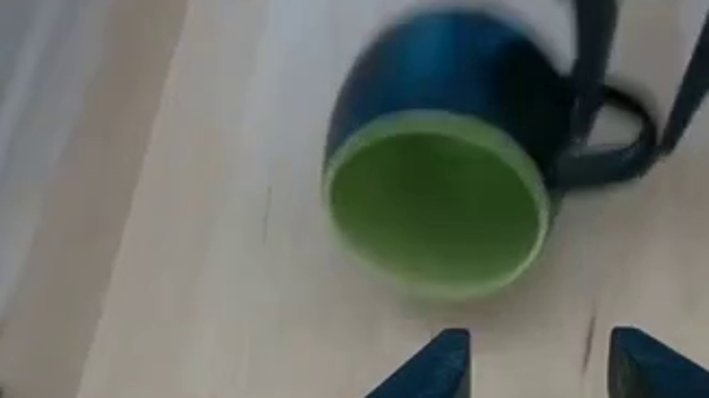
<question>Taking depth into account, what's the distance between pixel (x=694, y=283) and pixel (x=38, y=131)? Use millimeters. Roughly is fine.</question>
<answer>353 millimetres.</answer>
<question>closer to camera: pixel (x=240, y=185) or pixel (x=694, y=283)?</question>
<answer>Pixel (x=694, y=283).</answer>
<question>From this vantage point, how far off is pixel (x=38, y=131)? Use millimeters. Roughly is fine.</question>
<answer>416 millimetres.</answer>
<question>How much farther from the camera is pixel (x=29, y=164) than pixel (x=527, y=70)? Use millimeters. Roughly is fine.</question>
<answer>147 millimetres.</answer>
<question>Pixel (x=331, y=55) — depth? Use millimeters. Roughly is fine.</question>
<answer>396 millimetres.</answer>
